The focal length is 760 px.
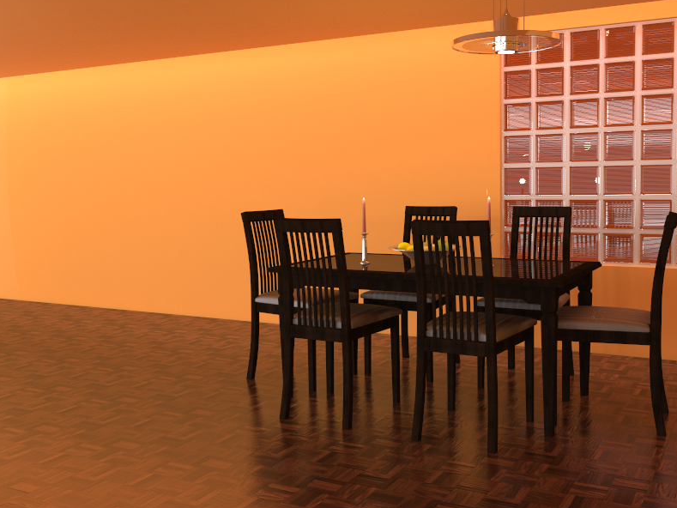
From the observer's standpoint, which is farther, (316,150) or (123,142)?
(123,142)

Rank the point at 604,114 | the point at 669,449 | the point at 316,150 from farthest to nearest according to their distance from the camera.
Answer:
the point at 316,150 → the point at 604,114 → the point at 669,449

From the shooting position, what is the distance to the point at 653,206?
381 cm

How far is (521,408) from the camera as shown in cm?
311

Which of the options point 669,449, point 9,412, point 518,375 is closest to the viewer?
point 669,449

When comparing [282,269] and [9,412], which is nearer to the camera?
[282,269]

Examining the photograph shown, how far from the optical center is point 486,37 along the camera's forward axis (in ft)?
9.24

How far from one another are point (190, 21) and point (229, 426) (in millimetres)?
1928

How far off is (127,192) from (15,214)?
1256mm

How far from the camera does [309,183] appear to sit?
482 cm

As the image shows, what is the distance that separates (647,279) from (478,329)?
1614 mm

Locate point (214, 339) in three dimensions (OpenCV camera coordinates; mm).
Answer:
(-739, 511, 4608)

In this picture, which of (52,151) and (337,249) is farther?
(52,151)

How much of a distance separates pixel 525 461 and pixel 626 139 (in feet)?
6.64

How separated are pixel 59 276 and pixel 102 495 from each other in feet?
13.2

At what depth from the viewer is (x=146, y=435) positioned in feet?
9.51

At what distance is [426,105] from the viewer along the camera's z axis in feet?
14.3

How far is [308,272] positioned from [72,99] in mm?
3662

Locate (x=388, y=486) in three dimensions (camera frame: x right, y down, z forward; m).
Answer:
(0.15, 0.72, 2.36)

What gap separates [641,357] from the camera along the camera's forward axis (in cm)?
390

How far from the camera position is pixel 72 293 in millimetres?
6014

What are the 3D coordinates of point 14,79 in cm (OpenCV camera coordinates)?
(-258, -139, 613)

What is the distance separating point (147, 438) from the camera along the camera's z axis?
287 cm
